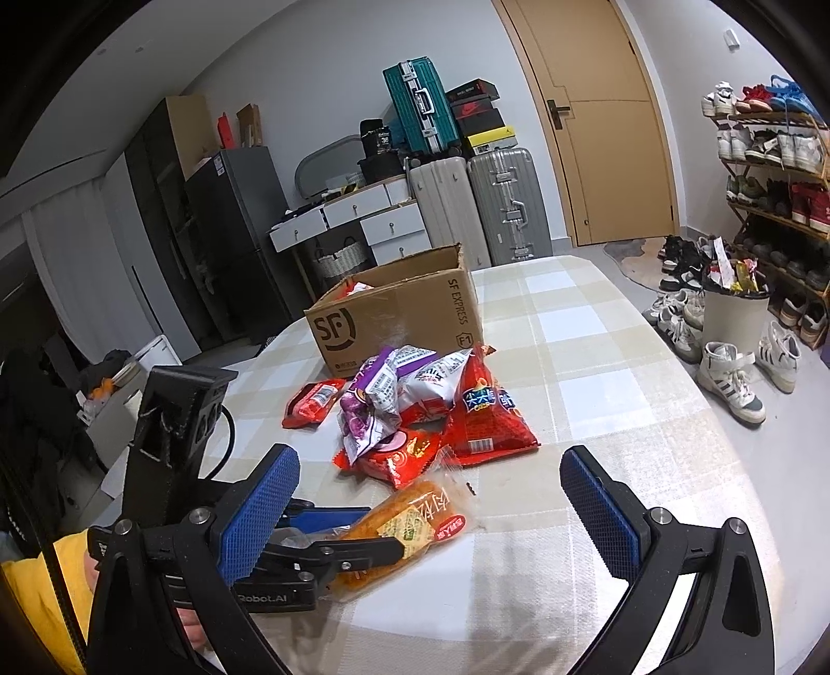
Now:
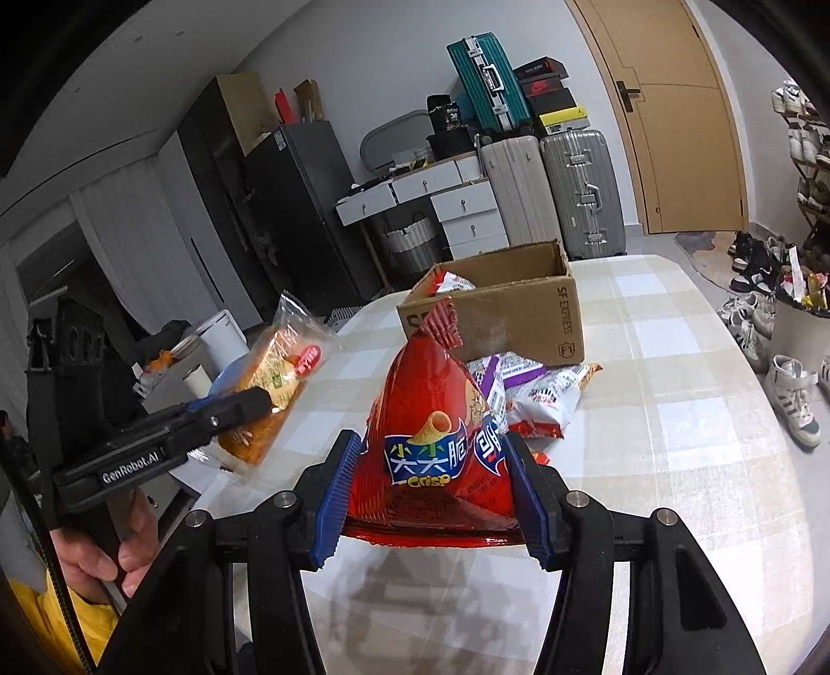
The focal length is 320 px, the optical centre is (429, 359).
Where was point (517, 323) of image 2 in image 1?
[414, 318]
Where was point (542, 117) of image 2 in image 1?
[471, 138]
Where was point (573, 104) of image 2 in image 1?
[502, 124]
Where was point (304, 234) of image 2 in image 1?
[239, 262]
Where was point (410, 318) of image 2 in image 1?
[316, 321]
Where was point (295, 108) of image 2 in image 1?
[236, 133]
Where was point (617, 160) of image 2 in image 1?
[544, 177]
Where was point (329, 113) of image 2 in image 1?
[268, 138]
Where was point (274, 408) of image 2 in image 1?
moved
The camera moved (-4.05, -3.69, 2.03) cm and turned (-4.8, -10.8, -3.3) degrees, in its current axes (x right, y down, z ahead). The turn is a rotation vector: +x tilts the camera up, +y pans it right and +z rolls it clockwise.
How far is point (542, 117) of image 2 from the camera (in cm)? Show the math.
Same point in image 1: (471, 138)
Lens distortion: too large to triangulate
Depth by eye ~ 130.1 cm
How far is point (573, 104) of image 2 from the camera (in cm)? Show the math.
Same point in image 1: (502, 124)
Lens distortion: too large to triangulate
Depth by eye ~ 121.1 cm
